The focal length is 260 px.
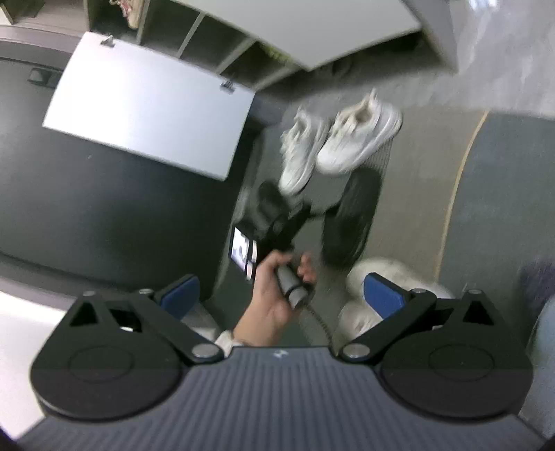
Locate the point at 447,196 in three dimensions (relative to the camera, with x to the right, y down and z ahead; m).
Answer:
(0.350, -0.051, 0.463)

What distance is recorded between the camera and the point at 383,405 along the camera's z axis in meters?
0.040

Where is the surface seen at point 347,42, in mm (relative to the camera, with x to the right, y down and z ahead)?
(155, -419, 488)

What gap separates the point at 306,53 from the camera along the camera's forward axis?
559mm

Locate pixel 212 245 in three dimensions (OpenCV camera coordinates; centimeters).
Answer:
(-32.2, 11.6, 117.5)

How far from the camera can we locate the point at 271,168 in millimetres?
1008

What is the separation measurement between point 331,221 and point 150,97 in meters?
0.717

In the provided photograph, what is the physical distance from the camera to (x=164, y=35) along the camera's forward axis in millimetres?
686

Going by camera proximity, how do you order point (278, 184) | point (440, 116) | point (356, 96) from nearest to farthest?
1. point (440, 116)
2. point (356, 96)
3. point (278, 184)

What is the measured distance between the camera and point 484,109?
15.92 inches

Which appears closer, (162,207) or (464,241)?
(464,241)

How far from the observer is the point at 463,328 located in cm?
5.8

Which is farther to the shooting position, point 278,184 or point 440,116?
point 278,184

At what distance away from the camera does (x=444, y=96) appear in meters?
0.491

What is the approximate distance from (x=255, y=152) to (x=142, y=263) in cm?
71.3

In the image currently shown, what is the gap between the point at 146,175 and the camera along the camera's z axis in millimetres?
953

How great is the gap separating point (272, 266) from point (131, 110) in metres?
0.734

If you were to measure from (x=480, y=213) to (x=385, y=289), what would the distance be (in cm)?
45.8

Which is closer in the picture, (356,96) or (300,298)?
(300,298)

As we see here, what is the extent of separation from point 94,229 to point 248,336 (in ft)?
3.018

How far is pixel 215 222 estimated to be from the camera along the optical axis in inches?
45.60

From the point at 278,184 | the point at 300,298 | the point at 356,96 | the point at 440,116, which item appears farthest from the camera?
the point at 278,184

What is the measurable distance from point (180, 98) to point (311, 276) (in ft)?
2.512
